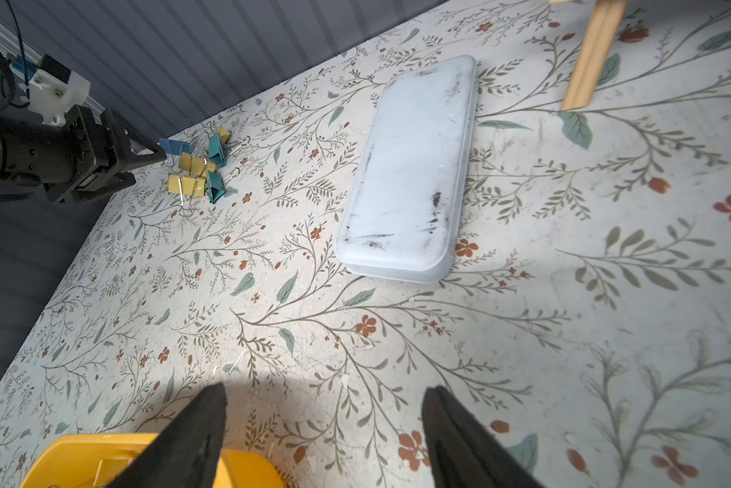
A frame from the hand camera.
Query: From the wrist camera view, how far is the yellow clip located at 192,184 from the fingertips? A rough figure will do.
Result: 42 centimeters
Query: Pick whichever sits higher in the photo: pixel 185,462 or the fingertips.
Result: the fingertips
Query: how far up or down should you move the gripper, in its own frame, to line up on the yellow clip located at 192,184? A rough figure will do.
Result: 3 centimeters down
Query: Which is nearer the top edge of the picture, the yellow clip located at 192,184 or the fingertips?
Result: the yellow clip located at 192,184
